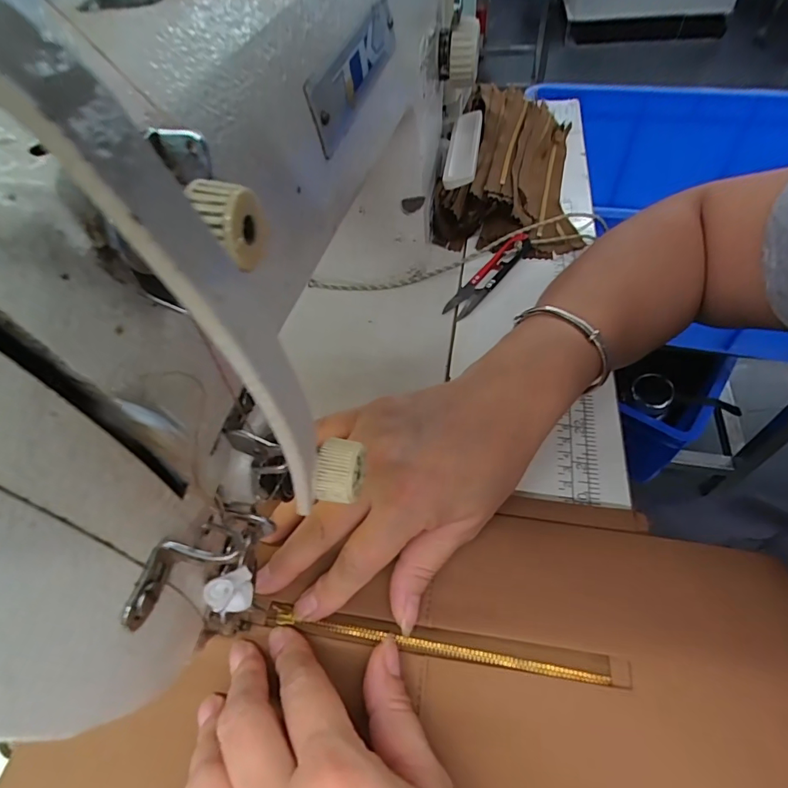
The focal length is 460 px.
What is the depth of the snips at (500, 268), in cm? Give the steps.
Edge pixels: (523, 232), (444, 314)
Real size ≈ 9.1 cm
Apparent size = √((523 - 444)² + (314 - 232)²) = 114 px
Distance = focal length · real size / apparent size = 460 · 9.1 / 114 = 36.7 cm
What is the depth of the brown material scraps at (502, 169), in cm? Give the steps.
Edge pixels: (484, 84), (484, 246)
Real size ≈ 16.2 cm
Apparent size = 246 - 84 = 162 px
Distance = focal length · real size / apparent size = 460 · 16.2 / 162 = 46.0 cm
